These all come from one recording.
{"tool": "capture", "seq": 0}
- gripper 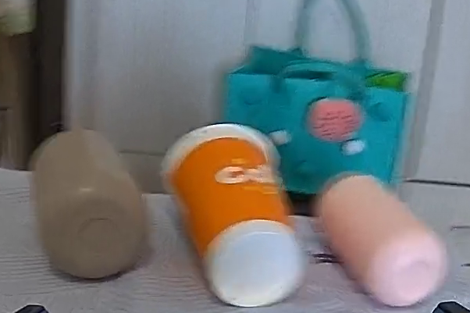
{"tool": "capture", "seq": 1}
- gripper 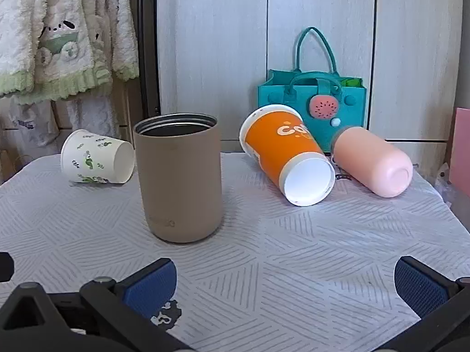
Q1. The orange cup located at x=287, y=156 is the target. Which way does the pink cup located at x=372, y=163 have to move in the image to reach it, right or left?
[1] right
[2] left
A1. [2]

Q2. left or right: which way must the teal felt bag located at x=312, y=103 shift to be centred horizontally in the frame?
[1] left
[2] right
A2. [1]

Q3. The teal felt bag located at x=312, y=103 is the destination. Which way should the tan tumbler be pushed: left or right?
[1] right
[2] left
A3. [1]

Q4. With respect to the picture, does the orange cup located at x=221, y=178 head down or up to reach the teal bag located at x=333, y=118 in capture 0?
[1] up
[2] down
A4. [1]

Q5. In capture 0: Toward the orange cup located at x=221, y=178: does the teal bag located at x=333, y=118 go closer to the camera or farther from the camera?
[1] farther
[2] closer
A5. [2]

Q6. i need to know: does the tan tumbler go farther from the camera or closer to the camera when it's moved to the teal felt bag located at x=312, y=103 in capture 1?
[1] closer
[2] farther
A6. [2]

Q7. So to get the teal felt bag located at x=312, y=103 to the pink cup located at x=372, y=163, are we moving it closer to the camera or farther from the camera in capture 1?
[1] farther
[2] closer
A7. [2]

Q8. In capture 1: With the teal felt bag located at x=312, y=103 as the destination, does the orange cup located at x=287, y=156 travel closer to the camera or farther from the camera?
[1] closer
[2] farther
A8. [2]

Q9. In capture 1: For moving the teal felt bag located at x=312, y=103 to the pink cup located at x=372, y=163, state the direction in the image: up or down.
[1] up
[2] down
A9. [2]

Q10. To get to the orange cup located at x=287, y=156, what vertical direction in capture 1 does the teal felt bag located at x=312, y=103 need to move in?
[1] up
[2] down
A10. [2]

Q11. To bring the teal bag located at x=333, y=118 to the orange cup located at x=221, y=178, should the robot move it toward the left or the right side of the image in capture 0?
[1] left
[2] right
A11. [1]

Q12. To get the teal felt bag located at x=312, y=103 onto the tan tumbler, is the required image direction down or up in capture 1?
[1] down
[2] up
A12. [1]

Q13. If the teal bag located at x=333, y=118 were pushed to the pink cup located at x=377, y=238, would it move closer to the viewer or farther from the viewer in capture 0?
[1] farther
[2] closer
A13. [2]

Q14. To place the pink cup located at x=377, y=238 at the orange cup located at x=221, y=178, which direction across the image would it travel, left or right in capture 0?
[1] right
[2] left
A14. [2]

